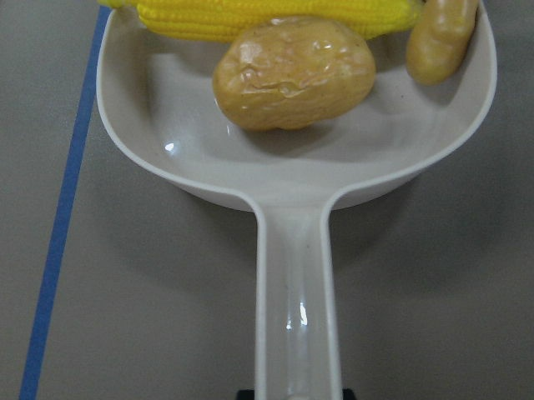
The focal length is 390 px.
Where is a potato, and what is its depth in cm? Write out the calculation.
Location: (294, 72)
Opposite edges: (215, 97), (367, 47)
Size in pixels = √((367 − 215)² + (97 − 47)²) = 160 px
Actual size ≈ 8.7 cm
Distance = focal length × actual size / size in pixels = 390 × 8.7 / 160 = 21.2 cm
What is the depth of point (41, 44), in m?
0.280
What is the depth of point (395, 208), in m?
0.233
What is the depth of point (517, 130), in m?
0.243
